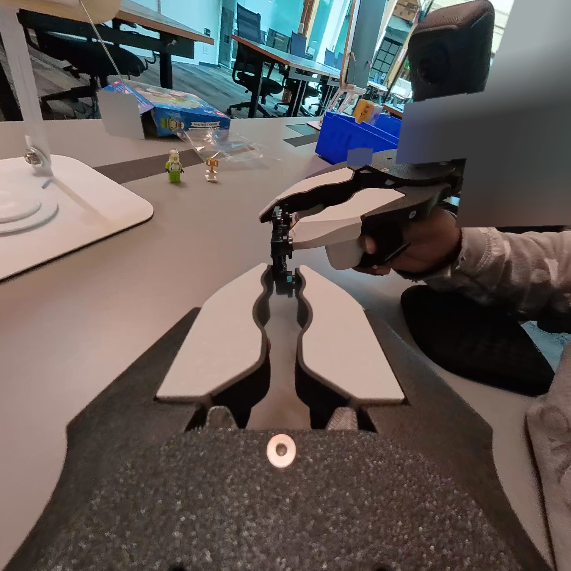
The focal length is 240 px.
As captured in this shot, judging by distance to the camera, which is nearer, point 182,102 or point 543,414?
point 543,414

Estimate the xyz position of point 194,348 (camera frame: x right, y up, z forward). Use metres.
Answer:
(-0.029, -0.020, 0.076)

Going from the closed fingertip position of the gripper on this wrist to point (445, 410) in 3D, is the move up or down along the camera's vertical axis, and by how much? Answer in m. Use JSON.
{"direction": "down", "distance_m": 0.041}

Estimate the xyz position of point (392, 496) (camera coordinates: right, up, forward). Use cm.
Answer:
(1.9, -3.8, 4.3)

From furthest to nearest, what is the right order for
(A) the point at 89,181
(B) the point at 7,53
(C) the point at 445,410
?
(A) the point at 89,181, (B) the point at 7,53, (C) the point at 445,410

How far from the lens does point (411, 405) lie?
2.44 inches

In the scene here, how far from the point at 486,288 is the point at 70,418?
0.398 meters

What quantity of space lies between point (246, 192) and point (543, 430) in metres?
0.452

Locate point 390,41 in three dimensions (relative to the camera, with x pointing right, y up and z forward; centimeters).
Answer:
(215.4, 500.5, 490.8)

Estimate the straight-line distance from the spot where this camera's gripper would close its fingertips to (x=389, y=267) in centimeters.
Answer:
15.3

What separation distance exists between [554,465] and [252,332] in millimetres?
285

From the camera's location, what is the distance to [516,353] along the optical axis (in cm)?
28.2

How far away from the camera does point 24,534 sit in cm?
11.1

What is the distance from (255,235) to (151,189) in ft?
0.503

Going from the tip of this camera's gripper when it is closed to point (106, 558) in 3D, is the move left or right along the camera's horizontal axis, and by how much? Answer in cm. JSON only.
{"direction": "left", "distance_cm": 2.6}

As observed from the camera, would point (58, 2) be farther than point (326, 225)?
Yes

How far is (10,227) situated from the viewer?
0.689 ft

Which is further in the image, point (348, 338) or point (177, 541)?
point (348, 338)

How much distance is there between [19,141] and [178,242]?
0.265 m

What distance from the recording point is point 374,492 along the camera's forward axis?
0.044 meters

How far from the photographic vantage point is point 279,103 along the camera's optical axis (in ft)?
13.404

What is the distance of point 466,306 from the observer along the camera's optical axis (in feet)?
1.050

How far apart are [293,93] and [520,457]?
14.687 feet

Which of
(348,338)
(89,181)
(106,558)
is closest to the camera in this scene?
(106,558)

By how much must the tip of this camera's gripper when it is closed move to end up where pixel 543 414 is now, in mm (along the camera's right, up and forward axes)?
(244, -130, 82)

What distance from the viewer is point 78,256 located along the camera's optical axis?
22.0cm

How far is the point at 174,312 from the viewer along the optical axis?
0.211m
